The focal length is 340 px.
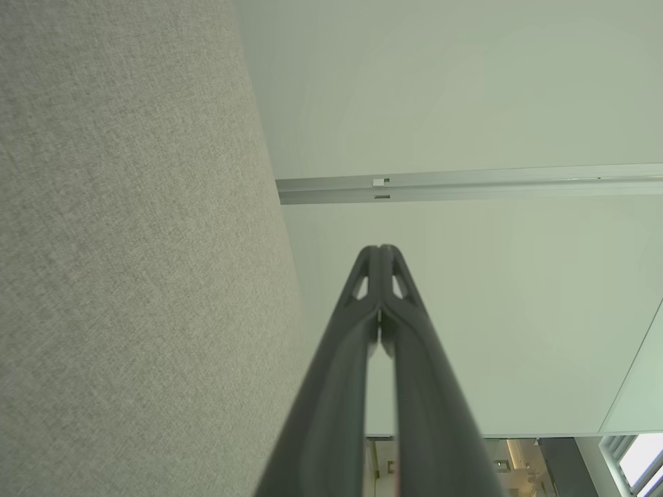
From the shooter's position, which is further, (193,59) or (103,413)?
(193,59)

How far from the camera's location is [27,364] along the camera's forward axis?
135mm

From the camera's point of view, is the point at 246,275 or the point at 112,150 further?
the point at 246,275

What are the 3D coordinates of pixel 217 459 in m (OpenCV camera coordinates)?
(-0.082, 0.154, 0.254)

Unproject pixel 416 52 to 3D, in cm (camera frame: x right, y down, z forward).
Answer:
(14.2, -32.9, 54.4)

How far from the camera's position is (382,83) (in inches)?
22.73

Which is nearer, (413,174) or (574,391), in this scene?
(413,174)

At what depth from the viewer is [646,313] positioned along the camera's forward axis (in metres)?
0.768

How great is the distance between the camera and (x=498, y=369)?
0.939 metres

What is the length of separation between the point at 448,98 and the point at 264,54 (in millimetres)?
334

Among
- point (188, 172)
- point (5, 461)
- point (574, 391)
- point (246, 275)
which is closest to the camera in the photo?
point (5, 461)

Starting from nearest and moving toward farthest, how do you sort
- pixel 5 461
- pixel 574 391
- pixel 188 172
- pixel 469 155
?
pixel 5 461 < pixel 188 172 < pixel 469 155 < pixel 574 391

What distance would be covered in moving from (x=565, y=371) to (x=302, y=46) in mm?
1070

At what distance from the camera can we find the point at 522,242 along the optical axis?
71.6 centimetres

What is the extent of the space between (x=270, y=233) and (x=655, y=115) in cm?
70.0

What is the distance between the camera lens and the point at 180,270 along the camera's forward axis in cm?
22.1

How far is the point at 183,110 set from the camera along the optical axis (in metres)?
0.228

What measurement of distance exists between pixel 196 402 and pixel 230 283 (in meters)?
0.089

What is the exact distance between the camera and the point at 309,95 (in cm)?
61.8

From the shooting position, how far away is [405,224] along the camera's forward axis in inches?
29.11

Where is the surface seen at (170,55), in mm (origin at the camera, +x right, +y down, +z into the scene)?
(-100, -120, 215)

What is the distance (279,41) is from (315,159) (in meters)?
0.217

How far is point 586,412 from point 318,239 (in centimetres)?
103.5
